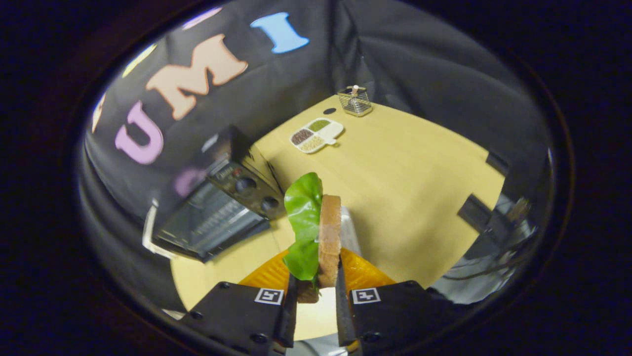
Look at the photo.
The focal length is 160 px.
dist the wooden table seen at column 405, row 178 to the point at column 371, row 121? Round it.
27 centimeters

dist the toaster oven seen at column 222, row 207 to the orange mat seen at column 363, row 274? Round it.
41 centimeters

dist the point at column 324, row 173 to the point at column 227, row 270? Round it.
39 centimeters

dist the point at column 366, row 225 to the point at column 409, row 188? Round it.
11 centimeters

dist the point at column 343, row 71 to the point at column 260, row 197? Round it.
74 centimeters

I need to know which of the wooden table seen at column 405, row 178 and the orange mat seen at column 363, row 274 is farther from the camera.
The wooden table

